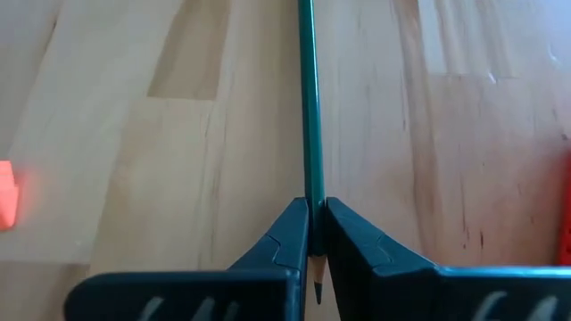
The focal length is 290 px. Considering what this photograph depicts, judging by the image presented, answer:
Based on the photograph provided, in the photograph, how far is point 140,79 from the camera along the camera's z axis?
4.95 inches

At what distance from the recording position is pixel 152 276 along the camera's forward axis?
35mm

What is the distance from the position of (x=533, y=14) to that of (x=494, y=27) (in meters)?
0.021

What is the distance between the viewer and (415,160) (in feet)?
0.380

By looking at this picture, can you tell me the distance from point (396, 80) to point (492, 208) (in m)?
0.064

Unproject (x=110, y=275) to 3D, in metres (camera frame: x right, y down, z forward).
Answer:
(-0.022, 0.014, 0.035)

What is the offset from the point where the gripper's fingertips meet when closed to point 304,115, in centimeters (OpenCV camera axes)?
(-0.5, -3.7, 0.9)

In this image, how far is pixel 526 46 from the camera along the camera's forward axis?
0.437ft

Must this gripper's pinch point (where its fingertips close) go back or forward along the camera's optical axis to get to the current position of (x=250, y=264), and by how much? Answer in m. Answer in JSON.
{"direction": "back", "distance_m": 0.050}

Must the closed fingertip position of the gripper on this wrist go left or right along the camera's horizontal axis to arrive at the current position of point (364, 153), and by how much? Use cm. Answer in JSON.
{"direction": "right", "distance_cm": 1.9}

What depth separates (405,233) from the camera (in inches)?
4.23

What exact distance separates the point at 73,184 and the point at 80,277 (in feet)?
0.117

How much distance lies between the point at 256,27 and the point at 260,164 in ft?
0.221

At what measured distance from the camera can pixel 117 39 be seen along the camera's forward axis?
132 mm

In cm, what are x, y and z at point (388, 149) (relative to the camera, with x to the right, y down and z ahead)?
(4.0, -0.5, 11.7)

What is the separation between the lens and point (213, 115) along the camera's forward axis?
12.1 cm

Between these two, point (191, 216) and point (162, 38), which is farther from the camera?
point (162, 38)

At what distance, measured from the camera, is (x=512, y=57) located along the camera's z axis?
0.131 m

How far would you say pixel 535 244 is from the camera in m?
0.107

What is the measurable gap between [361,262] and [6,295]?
12.3 cm

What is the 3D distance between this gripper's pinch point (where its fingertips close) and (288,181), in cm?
1.6

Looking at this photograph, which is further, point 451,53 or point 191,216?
point 451,53

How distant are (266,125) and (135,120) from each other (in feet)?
0.181

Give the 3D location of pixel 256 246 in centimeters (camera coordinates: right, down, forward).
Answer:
(-0.8, 2.0, 6.8)
